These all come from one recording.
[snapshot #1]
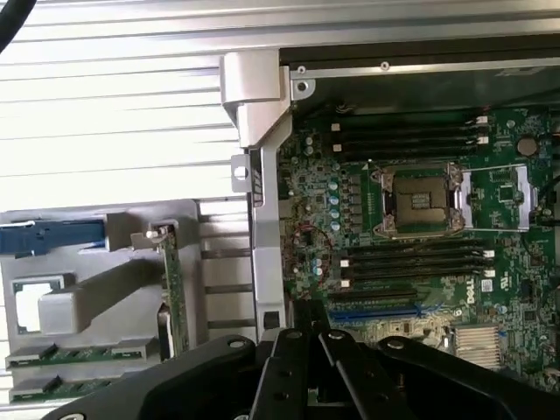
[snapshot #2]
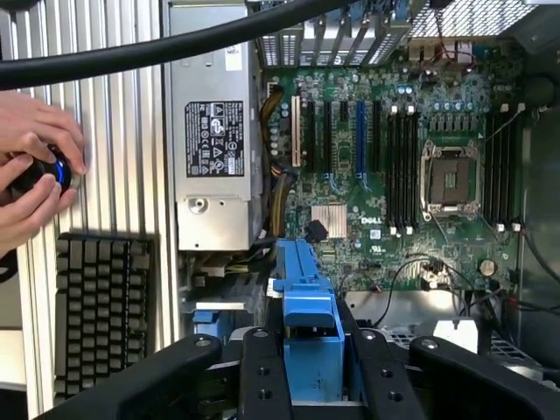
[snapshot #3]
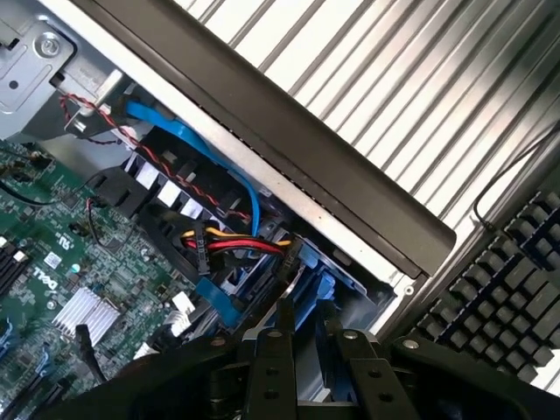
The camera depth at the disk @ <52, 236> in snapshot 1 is 27.2 cm.
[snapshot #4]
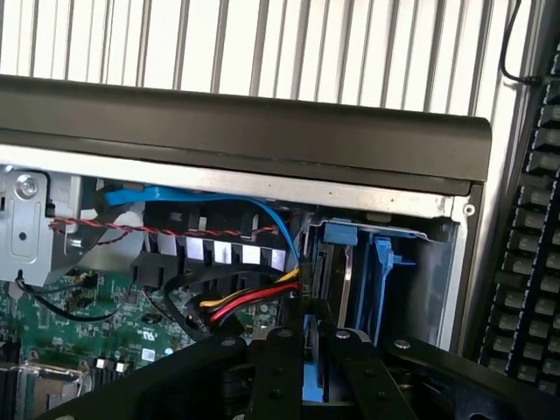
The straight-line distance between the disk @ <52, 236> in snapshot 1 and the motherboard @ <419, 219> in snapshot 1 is 34.0 cm.
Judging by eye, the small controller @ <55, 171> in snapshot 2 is 43.9 cm from the camera.
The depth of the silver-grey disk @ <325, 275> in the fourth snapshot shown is 18.1 cm.
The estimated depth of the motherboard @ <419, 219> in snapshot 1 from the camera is 36.1 cm.
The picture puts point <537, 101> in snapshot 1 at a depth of 34.5 cm.
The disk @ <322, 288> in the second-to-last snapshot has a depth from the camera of 21.5 cm.
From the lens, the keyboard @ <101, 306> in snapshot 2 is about 45.4 cm away.
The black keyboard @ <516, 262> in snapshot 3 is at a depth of 33.2 cm.
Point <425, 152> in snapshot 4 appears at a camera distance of 15.2 cm.
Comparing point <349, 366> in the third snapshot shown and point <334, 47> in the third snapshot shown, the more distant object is point <334, 47> in the third snapshot shown.
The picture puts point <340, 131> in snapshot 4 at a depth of 15.7 cm.
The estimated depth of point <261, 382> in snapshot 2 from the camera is 8.2 cm.
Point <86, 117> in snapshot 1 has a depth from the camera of 37.3 cm.
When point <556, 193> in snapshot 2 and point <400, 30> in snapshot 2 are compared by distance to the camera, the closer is point <400, 30> in snapshot 2.
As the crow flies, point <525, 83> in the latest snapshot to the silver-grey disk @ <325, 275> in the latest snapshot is 26.9 cm.
